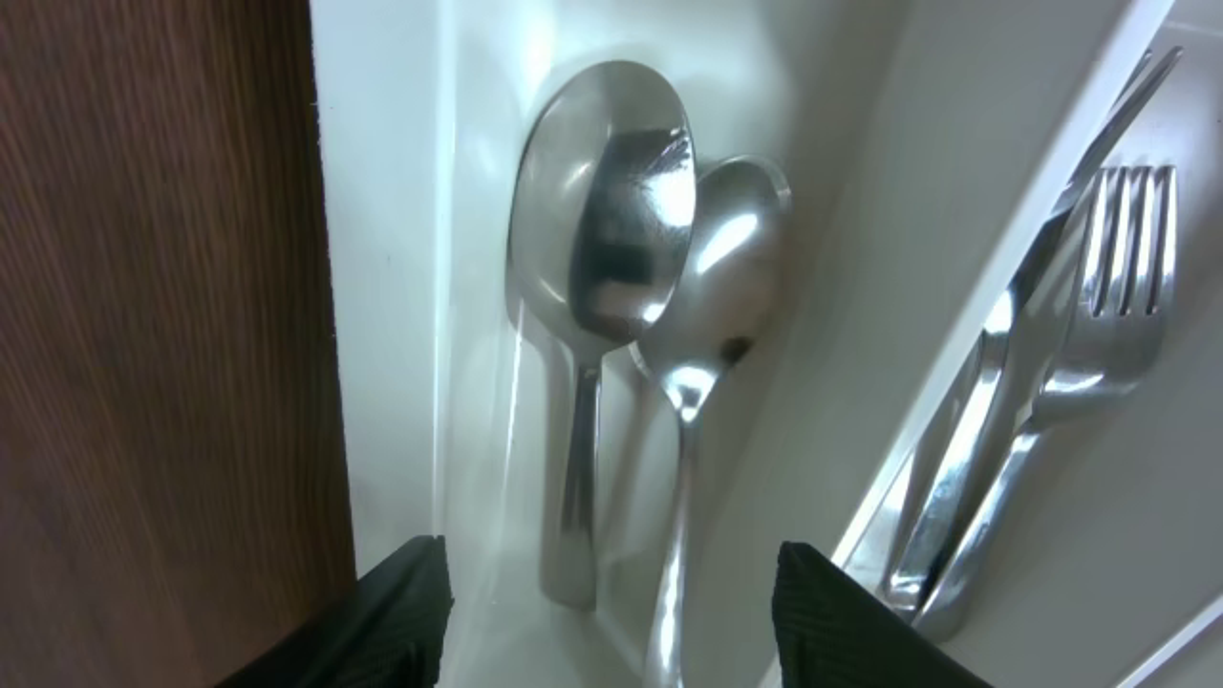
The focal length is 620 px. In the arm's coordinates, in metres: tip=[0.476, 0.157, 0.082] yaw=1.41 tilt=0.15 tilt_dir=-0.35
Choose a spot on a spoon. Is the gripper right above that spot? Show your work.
Spoon: at (604, 193)
Spot straight below the gripper: (615, 322)
Error right in the picture ≈ -0.003 m
Error up in the picture ≈ 0.032 m
Picture right, in the arm's axes = (cos(yaw), sin(yaw)) = (cos(1.41), sin(1.41)) = (0.160, 0.987)
Picture up, in the arm's axes = (-sin(yaw), cos(yaw)) = (-0.987, 0.160)
Move = error right × picture right + error up × picture up = -0.003 × (0.160, 0.987) + 0.032 × (-0.987, 0.160) = (-0.032, 0.002) m
New position = tip + move = (0.476, 0.157) + (-0.032, 0.002) = (0.444, 0.159) m
Length of the move = √((-0.032)² + 0.002²) = 0.032 m
Lined up (within 0.02 m)? 0.032 ≥ 0.02, so no
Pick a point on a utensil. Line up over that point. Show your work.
Utensil: at (1101, 362)
Spot straight below the gripper: (615, 322)
Error right in the picture ≈ 0.128 m
Error up in the picture ≈ -0.012 m
Picture right, in the arm's axes = (cos(yaw), sin(yaw)) = (cos(1.41), sin(1.41)) = (0.160, 0.987)
Picture up, in the arm's axes = (-sin(yaw), cos(yaw)) = (-0.987, 0.160)
Move = error right × picture right + error up × picture up = 0.128 × (0.160, 0.987) + (-0.012) × (-0.987, 0.160) = (0.032, 0.124) m
New position = tip + move = (0.476, 0.157) + (0.032, 0.124) = (0.508, 0.281) m
Length of the move = √(0.032² + 0.124²) = 0.128 m
Already lined up (within 0.02 m)? 0.128 ≥ 0.02, so no
